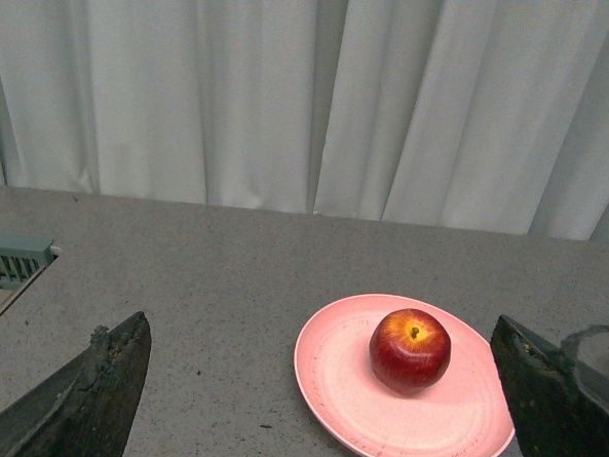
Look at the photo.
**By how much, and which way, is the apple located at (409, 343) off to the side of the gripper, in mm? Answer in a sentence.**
Centering the tool tip on the apple located at (409, 343) calls for a sideways translation of 114 millimeters right.

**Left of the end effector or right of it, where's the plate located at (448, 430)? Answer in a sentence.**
In this image, the plate located at (448, 430) sits on the gripper's right.

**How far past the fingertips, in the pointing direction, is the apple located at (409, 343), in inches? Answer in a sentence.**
For the fingertips to be even with the apple located at (409, 343), the arm must advance 8.6 inches.

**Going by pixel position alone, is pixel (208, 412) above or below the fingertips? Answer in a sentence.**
In the camera image, pixel (208, 412) is below the fingertips.

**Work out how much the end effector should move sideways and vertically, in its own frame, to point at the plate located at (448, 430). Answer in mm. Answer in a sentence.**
The in-plane displacement from the gripper axis to the plate located at (448, 430) amounts to 152 millimeters right and 276 millimeters down.

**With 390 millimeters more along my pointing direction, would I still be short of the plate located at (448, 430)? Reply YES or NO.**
NO.

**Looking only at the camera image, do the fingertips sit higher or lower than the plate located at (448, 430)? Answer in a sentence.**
The fingertips are higher in the camera image.

